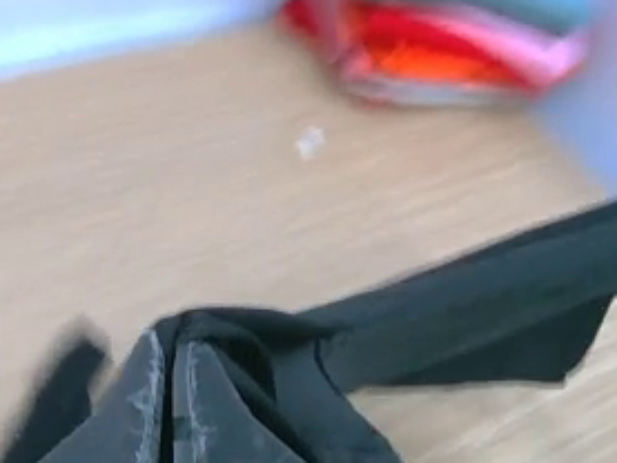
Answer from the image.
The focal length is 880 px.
Ranking the surface at x=399, y=119 and the surface at x=462, y=410 by distance from the camera, which comes out farther?
The surface at x=399, y=119.

How much farther from the viewer is the surface at x=535, y=212 than the surface at x=152, y=292?
Around 209 millimetres.

Please report the distance between the lens and the surface at x=388, y=136.
Around 960 millimetres.

Please tell me the depth of the surface at x=270, y=219 as seen from the camera.
Around 834 millimetres.

Let me know the depth of the surface at x=333, y=114.
Around 956 millimetres.

